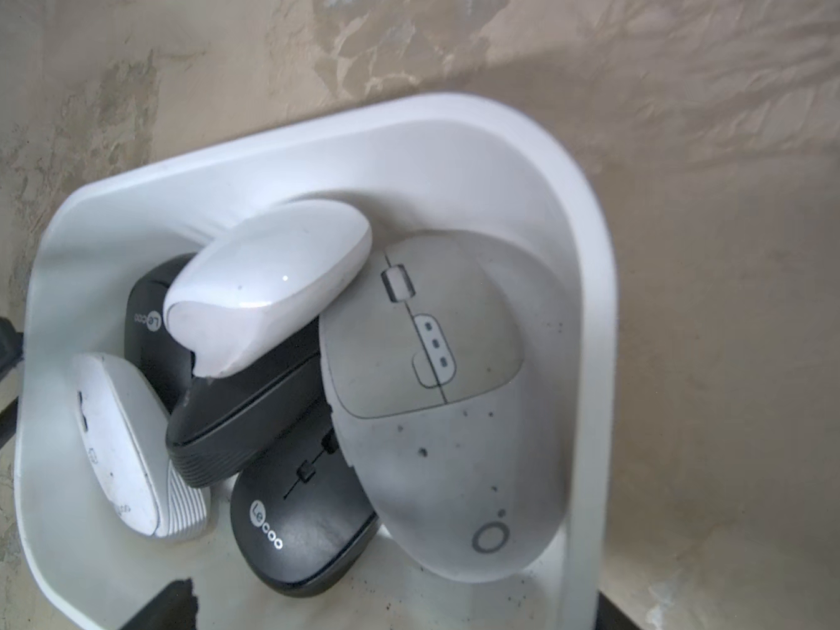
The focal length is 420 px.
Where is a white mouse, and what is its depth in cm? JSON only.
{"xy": [121, 414], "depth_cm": 17.7}
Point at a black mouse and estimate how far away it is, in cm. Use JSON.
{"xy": [304, 518], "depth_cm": 15.0}
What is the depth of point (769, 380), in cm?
11.9
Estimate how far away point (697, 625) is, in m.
0.125
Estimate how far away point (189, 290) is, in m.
0.141
